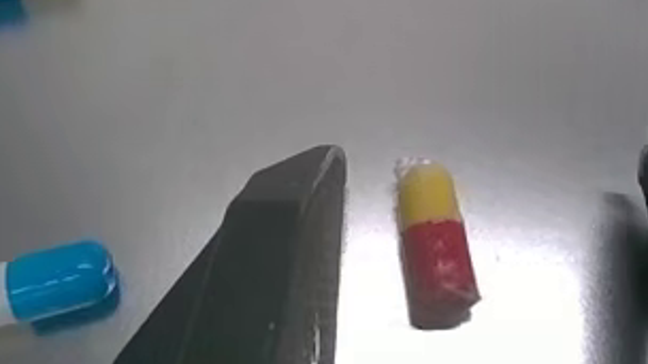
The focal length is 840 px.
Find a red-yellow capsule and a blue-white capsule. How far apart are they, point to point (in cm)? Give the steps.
Red-yellow capsule: pixel (438, 271), depth: about 9.7 cm
Blue-white capsule: pixel (54, 282), depth: about 9.5 cm
Offset across the image: about 4.4 cm
Depth offset = 9.7 - 9.5 = 0.2 cm
Distance = sqrt(offset across the image^2 + depth offset^2) = sqrt(4.4^2 + 0.2^2) = 4.4 cm
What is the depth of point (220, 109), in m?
0.113
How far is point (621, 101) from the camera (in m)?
0.117
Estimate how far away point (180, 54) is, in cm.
11.7
